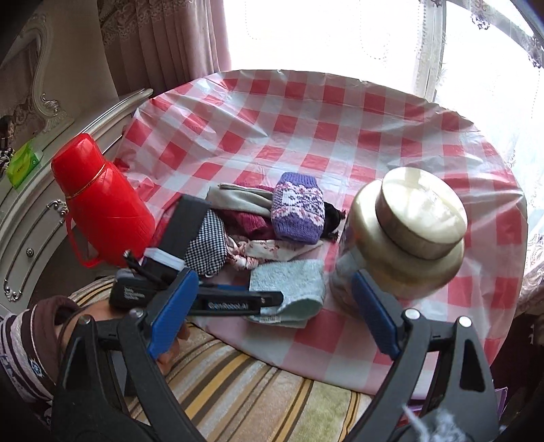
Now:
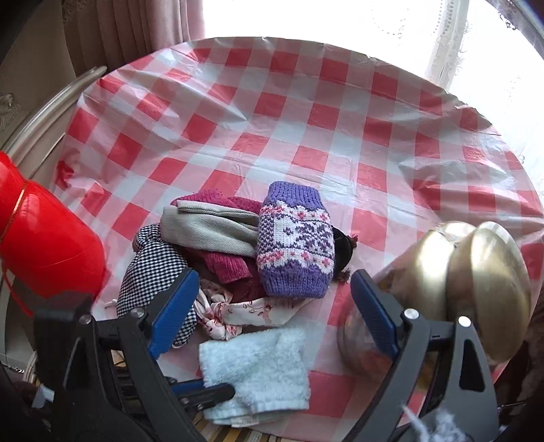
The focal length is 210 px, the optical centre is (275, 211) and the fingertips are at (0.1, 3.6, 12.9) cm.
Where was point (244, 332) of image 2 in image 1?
[259, 264]
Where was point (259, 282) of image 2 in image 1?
[271, 229]
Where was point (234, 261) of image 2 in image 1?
[256, 217]
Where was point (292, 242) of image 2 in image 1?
[293, 203]
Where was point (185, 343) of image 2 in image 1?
[216, 273]
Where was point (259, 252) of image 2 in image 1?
[272, 210]
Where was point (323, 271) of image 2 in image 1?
[315, 223]
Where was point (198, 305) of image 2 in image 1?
[228, 246]
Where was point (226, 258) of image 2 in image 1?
[251, 215]
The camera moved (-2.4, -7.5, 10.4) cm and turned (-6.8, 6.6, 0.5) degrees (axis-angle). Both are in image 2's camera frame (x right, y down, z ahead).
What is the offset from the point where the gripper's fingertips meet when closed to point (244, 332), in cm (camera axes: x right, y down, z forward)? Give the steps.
Match in image 1: (259, 264)
Lens distortion: too large to triangulate
Depth ≈ 17.8 cm
Right of the camera ≈ -3.0 cm
Down from the camera ≈ 11.8 cm
Offset = (right, down, depth) - fingertips = (-3.0, 11.8, 17.8) - (0.1, 3.6, 12.9) = (-3.1, 8.2, 4.9) cm
Between the fingers? no
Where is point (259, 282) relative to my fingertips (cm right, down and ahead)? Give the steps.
Match in image 1: (271, 229)
Lens distortion: small
With the camera's turn undone = (271, 229) rotated by (6.8, -6.6, -0.5) degrees = (247, 204)
Shift in y = 204 - 282 = -78 px
Pixels from centre = 204 - 211 = -7 px
Depth = (focal length * move down - pixels from centre * move ahead) / shift = (210 * (-7.5) - (-7) * 10.4) / (-78) = (-1575 - (-72.8)) / (-78) = -1502.2 / (-78) = 19.3 cm
Right of the camera ≈ -1.5 cm
Down from the camera ≈ 6.8 cm
Offset = (right, down, depth) - fingertips = (-1.5, 6.8, 19.3) - (0.1, 3.6, 12.9) = (-1.6, 3.2, 6.4) cm
Between the fingers? no
